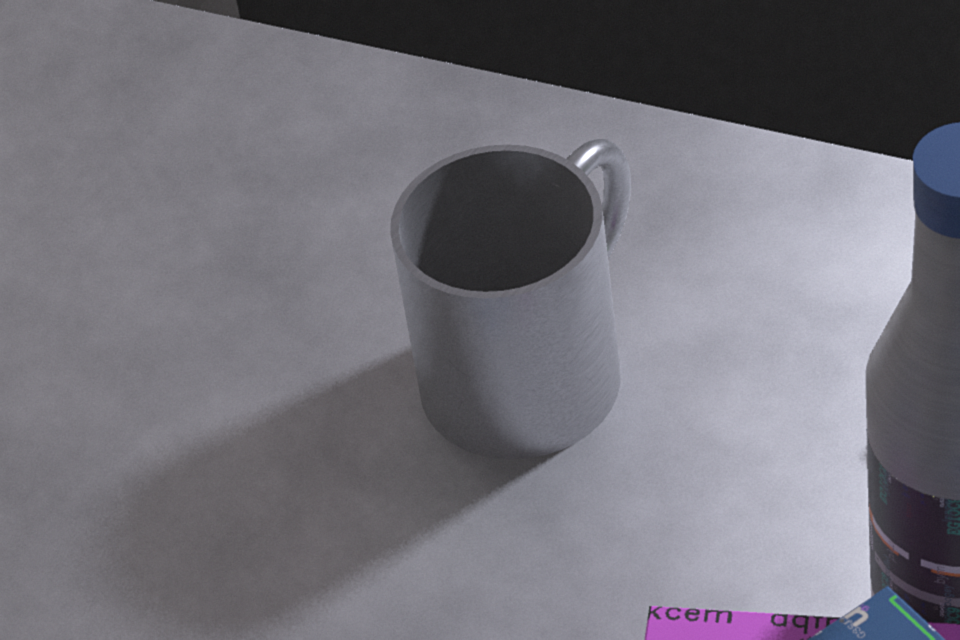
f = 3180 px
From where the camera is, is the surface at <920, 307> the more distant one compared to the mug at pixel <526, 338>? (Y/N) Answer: N.
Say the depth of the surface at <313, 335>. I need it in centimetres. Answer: 119.6 cm, roughly.
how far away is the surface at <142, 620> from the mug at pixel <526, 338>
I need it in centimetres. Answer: I'd say 16.7 cm.
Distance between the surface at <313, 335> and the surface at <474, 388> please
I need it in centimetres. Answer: About 9.9 cm apart.
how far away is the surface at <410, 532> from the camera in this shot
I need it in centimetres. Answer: It's about 112.7 cm away.
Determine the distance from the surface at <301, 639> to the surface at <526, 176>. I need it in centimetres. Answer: Approximately 18.4 cm.
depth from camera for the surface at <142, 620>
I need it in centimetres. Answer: About 111.3 cm from the camera.
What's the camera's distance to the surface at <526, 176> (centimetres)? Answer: 113.7 cm or so.
